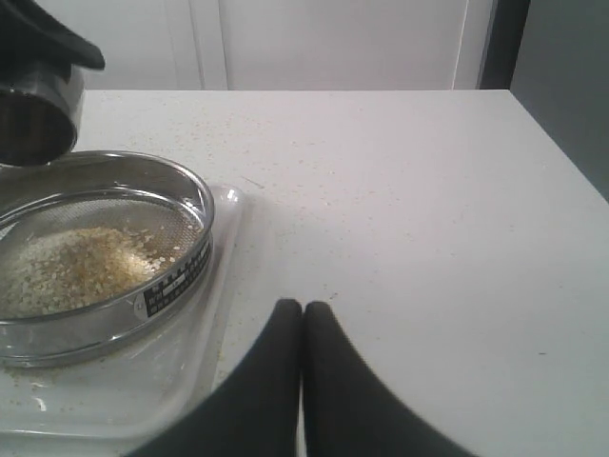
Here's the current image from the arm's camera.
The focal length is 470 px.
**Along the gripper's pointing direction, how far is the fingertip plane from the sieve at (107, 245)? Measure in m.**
The sieve at (107, 245) lies ahead of the gripper tips, along the gripper axis, by 0.282 meters.

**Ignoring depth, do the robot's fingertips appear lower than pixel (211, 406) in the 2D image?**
No.

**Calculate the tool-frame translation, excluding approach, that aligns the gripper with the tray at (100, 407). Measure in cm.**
The in-plane displacement from the gripper axis to the tray at (100, 407) amounts to 12.5 centimeters to the left and 14.8 centimeters down.

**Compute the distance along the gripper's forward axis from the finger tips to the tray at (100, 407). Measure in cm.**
The approach depth from the fingertips to the tray at (100, 407) is about 13.4 centimeters.

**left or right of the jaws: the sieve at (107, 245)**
Measured against the claw, the sieve at (107, 245) lies left.

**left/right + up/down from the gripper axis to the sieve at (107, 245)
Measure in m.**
The alignment correction needed for the sieve at (107, 245) in the gripper's own frame is 0.170 meters to the left and 0.105 meters down.

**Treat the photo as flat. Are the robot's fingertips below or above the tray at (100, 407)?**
In the photo, the robot's fingertips are above the tray at (100, 407).

